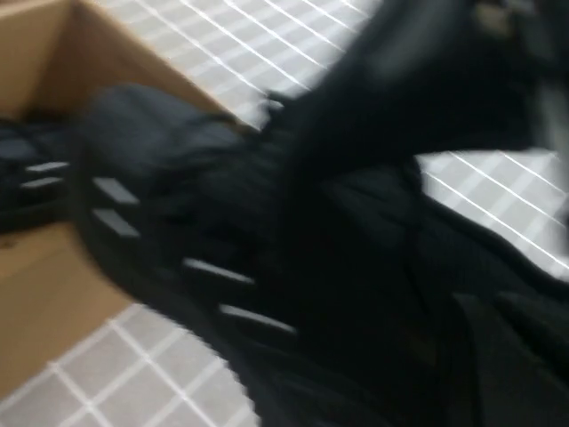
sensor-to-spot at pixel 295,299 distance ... 16.1 cm
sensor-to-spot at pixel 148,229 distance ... 20.2 cm
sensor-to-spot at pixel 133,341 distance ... 40.4 cm
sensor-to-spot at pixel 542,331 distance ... 9.3 cm
